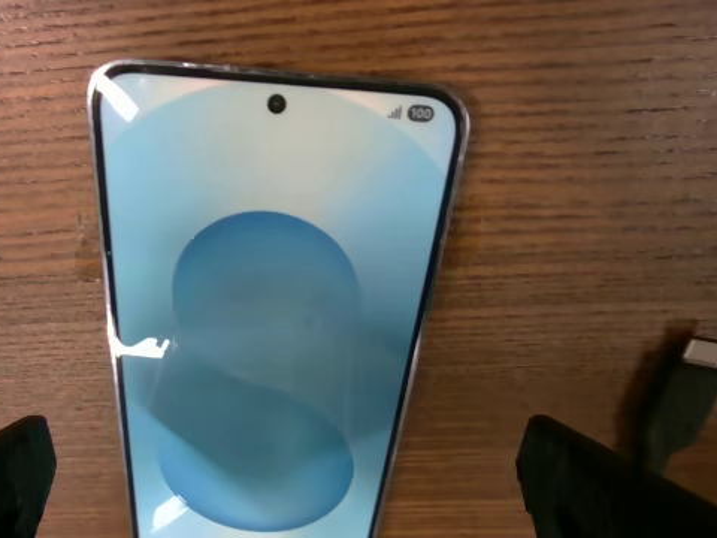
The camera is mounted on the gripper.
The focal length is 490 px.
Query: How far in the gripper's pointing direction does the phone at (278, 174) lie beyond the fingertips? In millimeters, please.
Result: 29
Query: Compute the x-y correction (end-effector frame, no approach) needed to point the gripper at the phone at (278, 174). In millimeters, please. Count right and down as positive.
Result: [-2, -46]
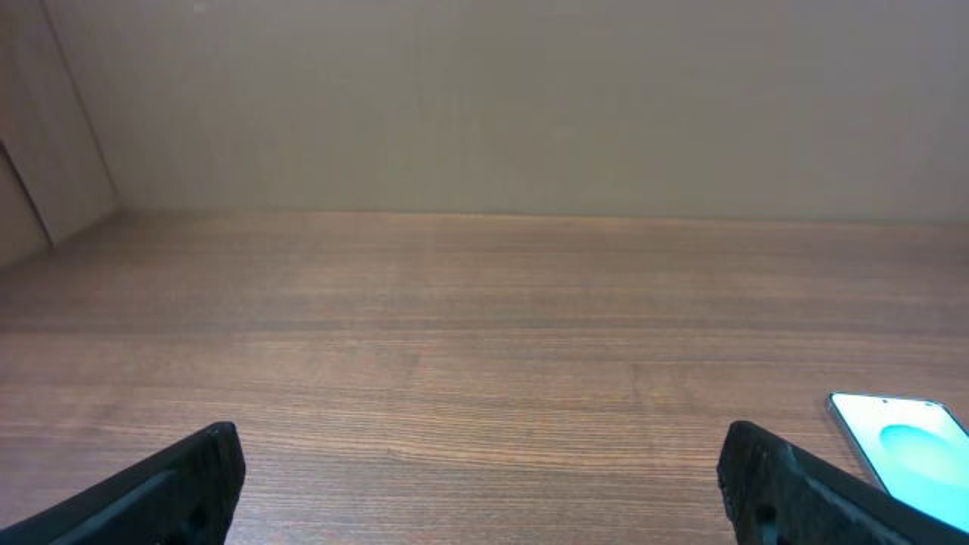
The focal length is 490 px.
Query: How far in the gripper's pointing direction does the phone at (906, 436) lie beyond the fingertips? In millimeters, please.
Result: 161
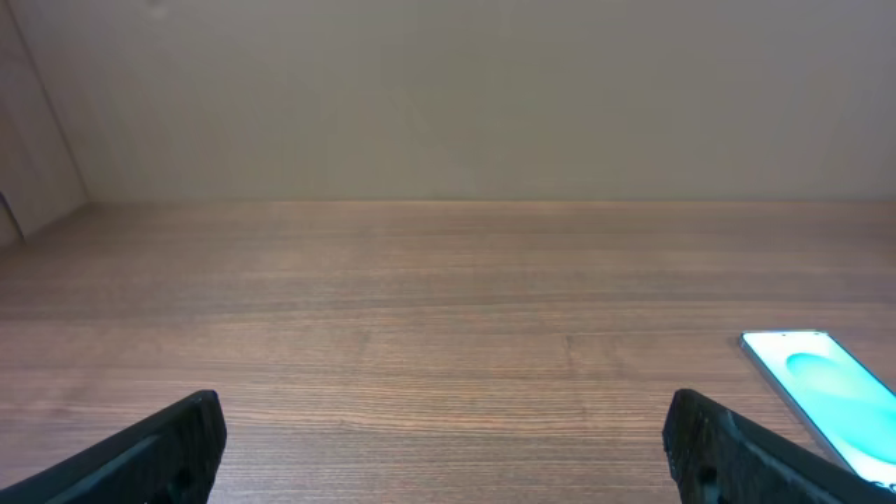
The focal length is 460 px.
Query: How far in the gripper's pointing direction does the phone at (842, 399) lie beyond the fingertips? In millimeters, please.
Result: 162
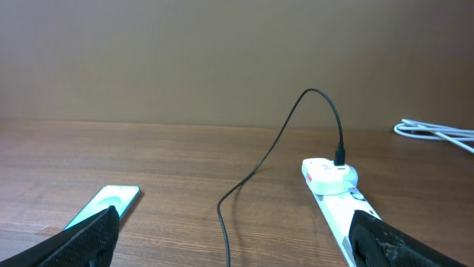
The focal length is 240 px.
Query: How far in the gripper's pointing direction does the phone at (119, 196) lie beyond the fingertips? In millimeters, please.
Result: 234
